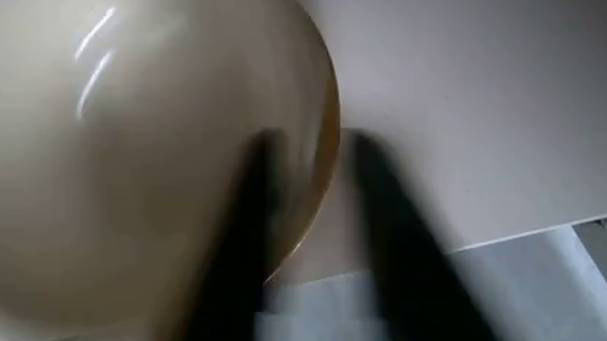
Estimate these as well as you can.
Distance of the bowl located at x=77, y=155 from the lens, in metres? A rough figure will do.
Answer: 0.17 m
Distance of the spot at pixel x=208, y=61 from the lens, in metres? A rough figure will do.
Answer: 0.16 m
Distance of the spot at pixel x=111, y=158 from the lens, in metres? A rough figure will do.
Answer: 0.17 m
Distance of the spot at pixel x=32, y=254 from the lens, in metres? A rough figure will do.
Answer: 0.16 m
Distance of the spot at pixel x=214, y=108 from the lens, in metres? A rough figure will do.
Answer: 0.16 m
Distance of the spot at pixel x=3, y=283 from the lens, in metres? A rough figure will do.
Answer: 0.15 m
